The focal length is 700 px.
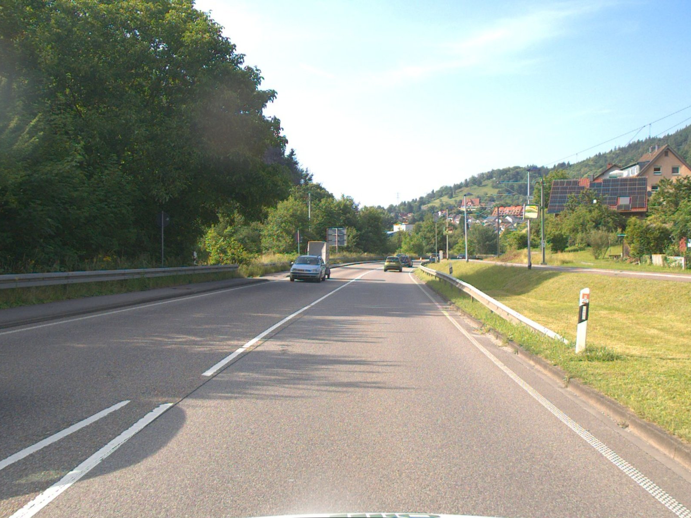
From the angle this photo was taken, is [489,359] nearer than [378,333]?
Yes

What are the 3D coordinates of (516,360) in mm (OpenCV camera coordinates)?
(2651, 1504, 10810)

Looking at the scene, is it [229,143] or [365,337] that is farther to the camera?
[229,143]

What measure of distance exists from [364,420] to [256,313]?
1202cm

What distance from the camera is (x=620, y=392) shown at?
7.52 metres

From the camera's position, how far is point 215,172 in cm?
3152

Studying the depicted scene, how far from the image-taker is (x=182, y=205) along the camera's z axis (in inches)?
1272

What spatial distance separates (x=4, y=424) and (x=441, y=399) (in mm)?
4379

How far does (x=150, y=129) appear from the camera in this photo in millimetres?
28918

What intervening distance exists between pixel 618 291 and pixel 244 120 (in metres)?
16.9

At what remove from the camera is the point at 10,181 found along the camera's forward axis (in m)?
16.3

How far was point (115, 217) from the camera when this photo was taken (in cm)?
2546

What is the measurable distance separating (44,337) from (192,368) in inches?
170

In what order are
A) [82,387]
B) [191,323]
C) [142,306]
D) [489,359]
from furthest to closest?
[142,306] > [191,323] > [489,359] > [82,387]

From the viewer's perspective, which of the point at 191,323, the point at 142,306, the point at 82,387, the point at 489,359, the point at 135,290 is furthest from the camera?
the point at 135,290

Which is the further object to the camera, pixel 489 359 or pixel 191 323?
pixel 191 323

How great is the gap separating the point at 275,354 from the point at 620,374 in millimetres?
5097

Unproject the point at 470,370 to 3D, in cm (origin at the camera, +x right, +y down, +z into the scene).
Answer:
(175, 149, 979)

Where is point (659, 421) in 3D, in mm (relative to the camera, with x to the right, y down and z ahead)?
(2822, 1399, 6274)

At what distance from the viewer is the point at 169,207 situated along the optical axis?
3179 cm

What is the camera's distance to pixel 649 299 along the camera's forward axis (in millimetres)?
19420

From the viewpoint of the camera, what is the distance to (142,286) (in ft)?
80.4

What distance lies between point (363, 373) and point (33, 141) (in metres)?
13.5
